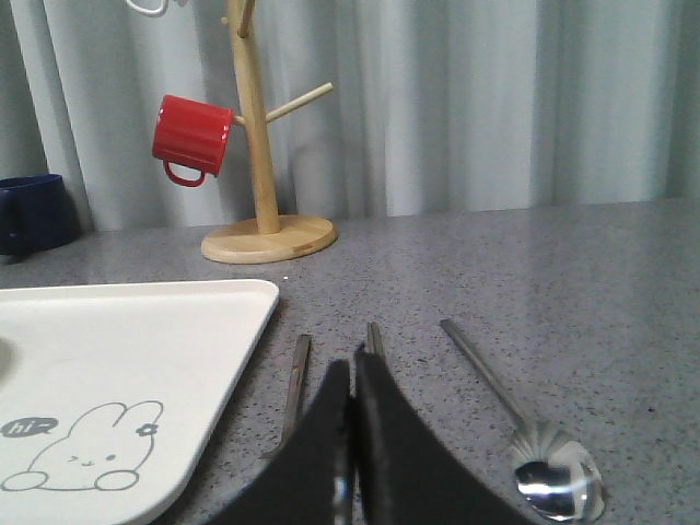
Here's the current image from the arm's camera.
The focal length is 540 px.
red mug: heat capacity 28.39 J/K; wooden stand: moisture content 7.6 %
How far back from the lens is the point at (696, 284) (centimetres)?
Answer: About 41.9 cm.
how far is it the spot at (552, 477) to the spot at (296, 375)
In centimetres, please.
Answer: About 15.7 cm.
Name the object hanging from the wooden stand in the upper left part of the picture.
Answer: A red mug
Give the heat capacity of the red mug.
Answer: The red mug's heat capacity is 28.39 J/K.
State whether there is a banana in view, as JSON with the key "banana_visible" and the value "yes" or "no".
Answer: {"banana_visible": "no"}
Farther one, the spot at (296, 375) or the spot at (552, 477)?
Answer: The spot at (296, 375).
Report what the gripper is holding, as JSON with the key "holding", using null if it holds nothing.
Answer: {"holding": null}
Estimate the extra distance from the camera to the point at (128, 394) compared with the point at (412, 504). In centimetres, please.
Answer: About 26.5 cm.
